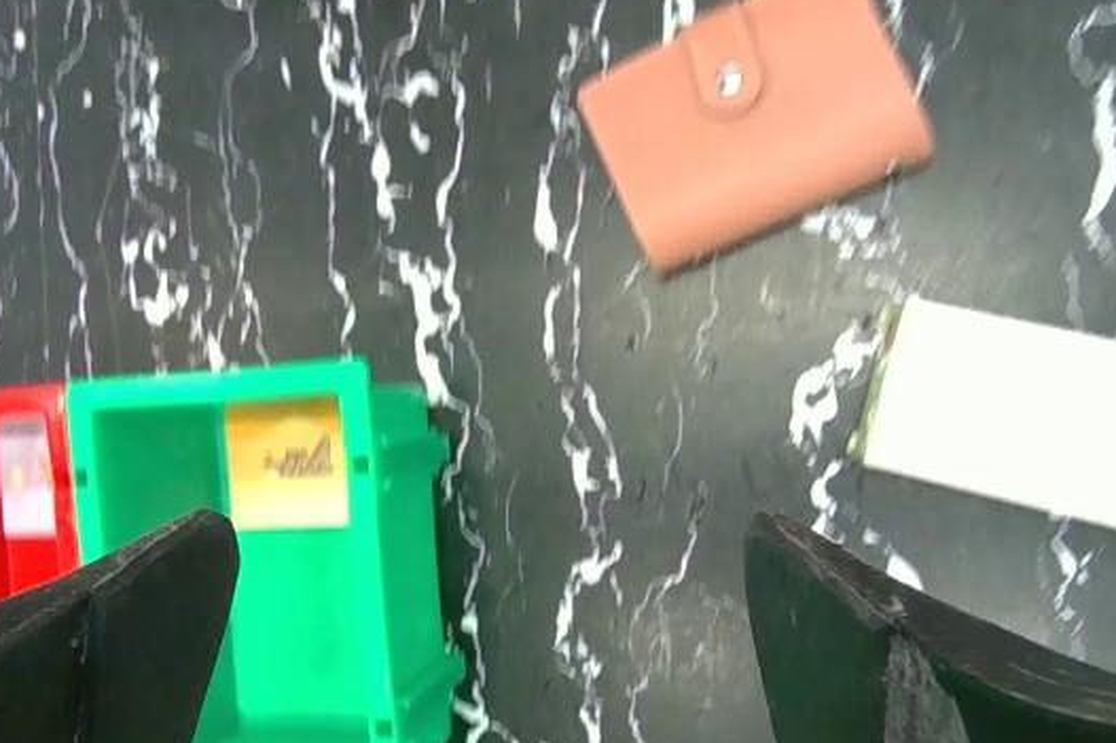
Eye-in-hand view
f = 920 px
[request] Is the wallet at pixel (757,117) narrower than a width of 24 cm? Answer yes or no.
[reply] yes
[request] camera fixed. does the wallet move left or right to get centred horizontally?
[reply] left
